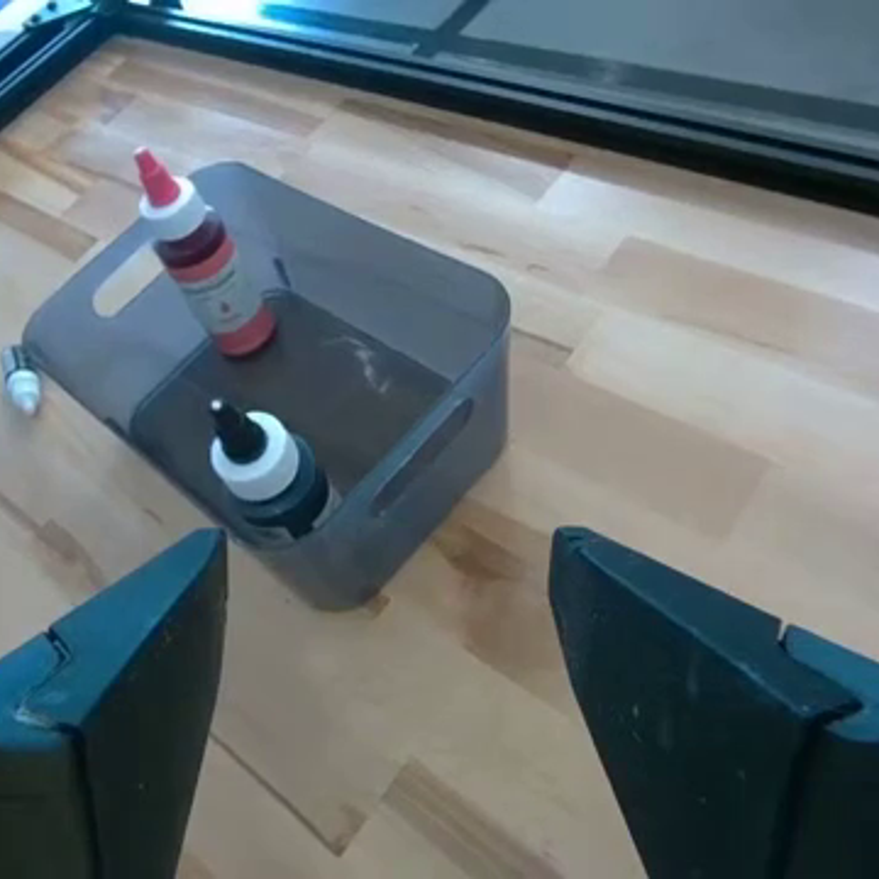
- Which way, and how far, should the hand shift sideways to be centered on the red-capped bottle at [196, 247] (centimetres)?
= left by 7.4
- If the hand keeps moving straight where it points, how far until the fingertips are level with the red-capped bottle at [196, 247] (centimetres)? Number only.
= 27.6
